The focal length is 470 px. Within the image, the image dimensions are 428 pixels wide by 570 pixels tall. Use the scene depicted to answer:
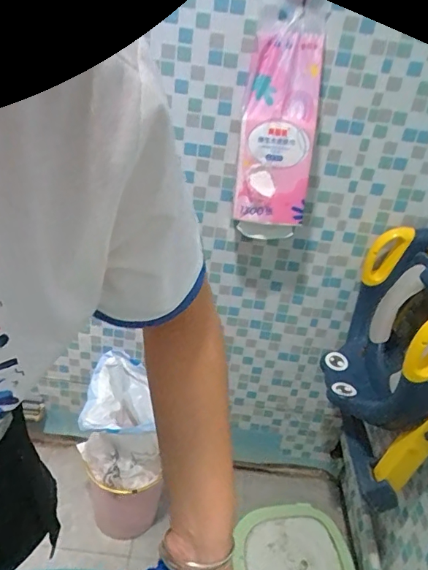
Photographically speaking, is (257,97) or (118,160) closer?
(118,160)

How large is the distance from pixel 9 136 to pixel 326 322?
1063mm

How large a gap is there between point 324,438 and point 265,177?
863 mm

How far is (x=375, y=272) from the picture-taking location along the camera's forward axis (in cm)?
107.4

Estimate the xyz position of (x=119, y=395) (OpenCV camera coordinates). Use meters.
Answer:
(-0.252, 0.295, 1.245)

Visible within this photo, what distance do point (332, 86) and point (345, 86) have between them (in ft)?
0.08

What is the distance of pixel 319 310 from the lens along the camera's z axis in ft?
3.90

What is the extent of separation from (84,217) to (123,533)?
119.8cm

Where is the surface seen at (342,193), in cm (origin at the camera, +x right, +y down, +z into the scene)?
(29.0, -20.7, 105.8)

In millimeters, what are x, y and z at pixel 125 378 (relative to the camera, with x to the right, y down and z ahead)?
(-239, 251, 1257)

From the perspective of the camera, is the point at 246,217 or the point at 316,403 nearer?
the point at 246,217

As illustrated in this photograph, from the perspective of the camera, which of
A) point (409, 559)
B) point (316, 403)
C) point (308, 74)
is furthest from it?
point (316, 403)

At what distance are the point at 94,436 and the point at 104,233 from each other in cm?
97.4

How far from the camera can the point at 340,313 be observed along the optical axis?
3.869ft

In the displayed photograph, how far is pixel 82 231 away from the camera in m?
0.26

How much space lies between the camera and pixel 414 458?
872 millimetres

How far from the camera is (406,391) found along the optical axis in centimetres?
88.9

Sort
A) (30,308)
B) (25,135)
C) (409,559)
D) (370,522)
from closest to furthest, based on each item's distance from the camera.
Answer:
(25,135), (30,308), (409,559), (370,522)

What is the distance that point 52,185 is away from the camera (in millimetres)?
246

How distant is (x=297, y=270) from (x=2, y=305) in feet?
3.02

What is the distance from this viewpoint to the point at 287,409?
4.451 feet

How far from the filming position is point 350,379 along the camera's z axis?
3.681ft

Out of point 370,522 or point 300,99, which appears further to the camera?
point 370,522
